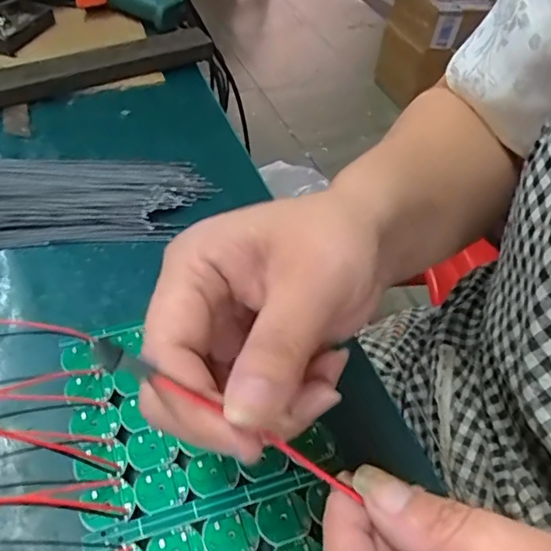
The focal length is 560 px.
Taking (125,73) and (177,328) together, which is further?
(125,73)

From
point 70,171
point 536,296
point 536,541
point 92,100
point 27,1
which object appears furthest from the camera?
point 27,1

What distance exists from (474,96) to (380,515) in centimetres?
25.6

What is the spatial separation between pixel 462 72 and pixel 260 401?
0.265 m

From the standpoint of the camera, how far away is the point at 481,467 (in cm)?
31.5

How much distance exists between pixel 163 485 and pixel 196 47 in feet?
1.211

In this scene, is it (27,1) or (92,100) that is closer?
(92,100)

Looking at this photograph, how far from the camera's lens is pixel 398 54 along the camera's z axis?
1781 mm

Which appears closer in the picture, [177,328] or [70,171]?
[177,328]

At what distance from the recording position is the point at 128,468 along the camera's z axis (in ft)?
0.776

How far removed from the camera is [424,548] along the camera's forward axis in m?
0.162

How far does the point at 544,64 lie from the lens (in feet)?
0.904

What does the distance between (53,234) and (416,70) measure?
1667 millimetres

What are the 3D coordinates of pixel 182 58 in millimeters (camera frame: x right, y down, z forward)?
(-79, -183, 472)

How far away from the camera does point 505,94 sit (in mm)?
311

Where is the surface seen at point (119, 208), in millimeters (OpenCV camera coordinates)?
(-95, -41, 340)

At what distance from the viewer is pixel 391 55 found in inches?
70.91

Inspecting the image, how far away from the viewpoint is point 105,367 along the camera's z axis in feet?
0.877

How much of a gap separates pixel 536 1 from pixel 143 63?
297 millimetres

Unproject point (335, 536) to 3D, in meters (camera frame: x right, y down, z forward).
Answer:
(0.017, 0.075, 0.164)

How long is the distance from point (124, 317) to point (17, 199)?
0.111m

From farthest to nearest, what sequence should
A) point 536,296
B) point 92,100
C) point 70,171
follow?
point 92,100, point 70,171, point 536,296

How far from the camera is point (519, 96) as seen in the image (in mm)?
302
